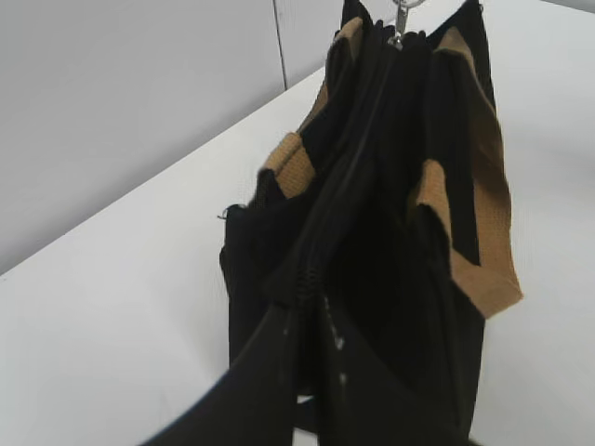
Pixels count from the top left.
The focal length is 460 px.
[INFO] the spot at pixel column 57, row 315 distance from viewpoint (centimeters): 36
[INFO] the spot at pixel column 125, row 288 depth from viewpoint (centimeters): 37
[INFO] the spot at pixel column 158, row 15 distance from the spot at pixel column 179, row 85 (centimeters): 7
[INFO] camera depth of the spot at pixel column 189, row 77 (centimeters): 44
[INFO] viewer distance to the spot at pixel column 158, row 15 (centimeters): 39
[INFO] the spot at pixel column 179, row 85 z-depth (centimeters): 44
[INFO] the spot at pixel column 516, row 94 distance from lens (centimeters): 49
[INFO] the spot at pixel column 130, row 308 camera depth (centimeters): 36
